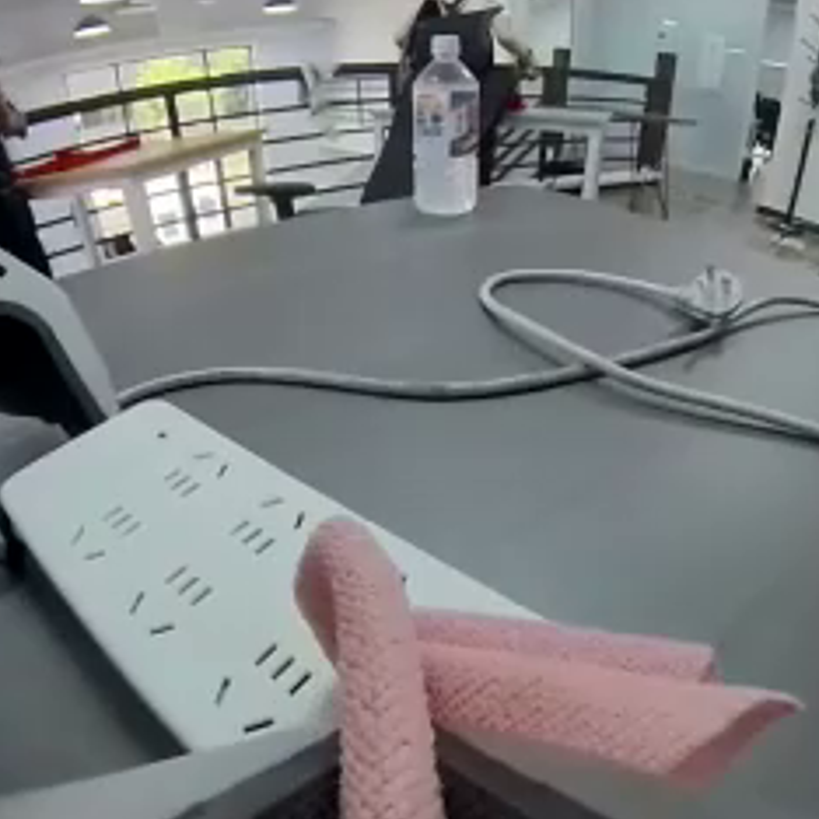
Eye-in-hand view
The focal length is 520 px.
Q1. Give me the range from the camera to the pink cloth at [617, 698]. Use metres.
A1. ~0.111 metres

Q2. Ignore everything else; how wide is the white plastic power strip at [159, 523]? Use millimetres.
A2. ~83 millimetres

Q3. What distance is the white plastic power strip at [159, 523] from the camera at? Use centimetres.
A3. ~17.5 centimetres

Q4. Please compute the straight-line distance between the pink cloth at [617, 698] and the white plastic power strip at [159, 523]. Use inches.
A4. ~6.0 inches

